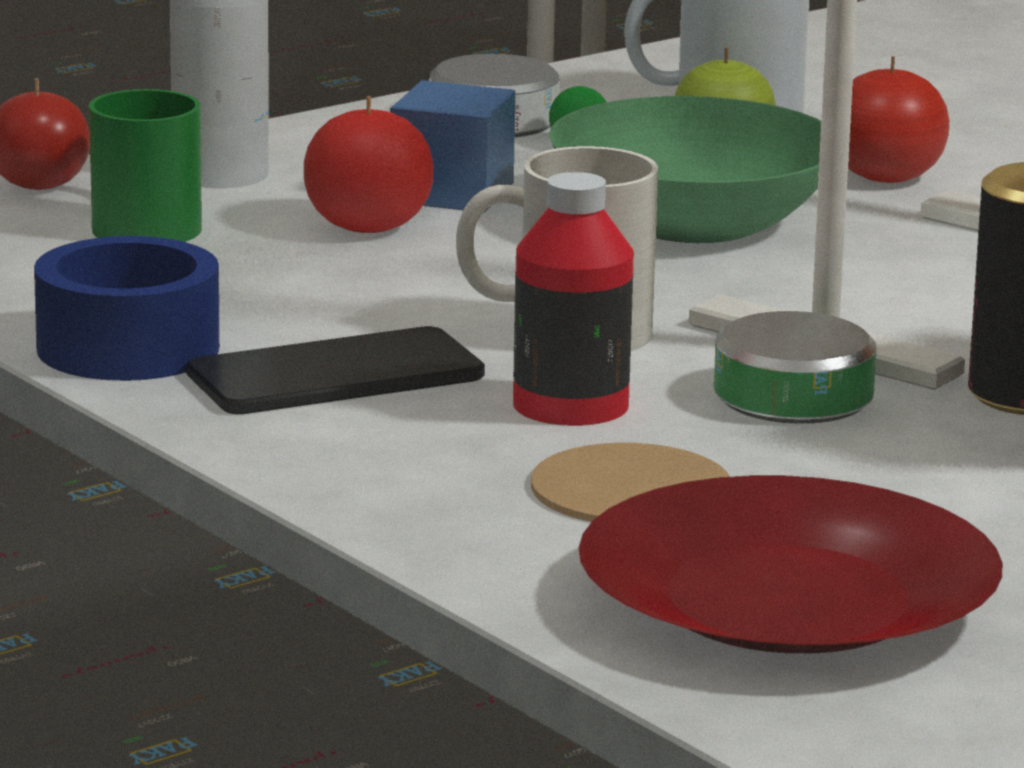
The scene depth at the plate at column 790, row 561 is 1.8m.
The distance from the camera to pixel column 875, row 106 is 2.3m.
From where the picture was taken, the can at column 794, row 367 is about 1.9m away.
The scene depth at the mug at column 146, row 164 is 2.2m.
The estimated depth of pixel column 115, row 321 from the camera is 2.0m.
The scene depth at pixel column 835, row 19 is 2.0m.
